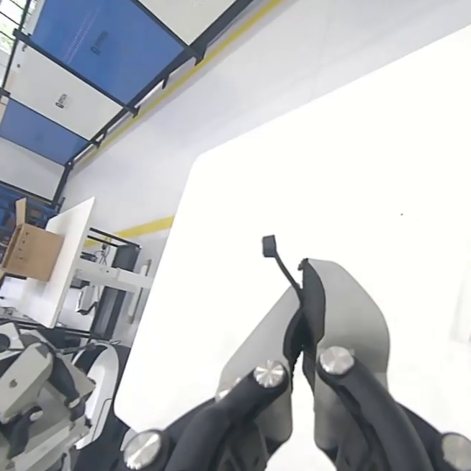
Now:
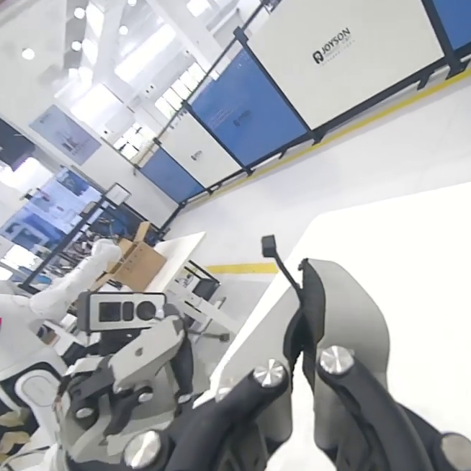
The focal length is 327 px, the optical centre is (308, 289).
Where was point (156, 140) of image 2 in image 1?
[2, 89]
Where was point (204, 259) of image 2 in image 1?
[114, 225]
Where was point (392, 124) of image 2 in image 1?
[273, 26]
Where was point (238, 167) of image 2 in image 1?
[119, 107]
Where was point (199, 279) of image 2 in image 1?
[116, 248]
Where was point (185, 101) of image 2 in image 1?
[19, 28]
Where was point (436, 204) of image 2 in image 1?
[293, 127]
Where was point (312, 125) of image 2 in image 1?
[187, 39]
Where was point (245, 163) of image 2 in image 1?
[126, 100]
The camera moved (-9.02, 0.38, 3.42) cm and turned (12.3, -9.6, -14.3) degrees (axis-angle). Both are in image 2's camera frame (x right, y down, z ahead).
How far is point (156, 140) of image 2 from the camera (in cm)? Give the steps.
Match in image 1: (2, 89)
Lens distortion: too large to triangulate
Depth ~ 425.7 cm
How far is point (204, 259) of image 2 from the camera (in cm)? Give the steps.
Match in image 1: (114, 225)
Lens distortion: too large to triangulate
Depth ~ 320.5 cm
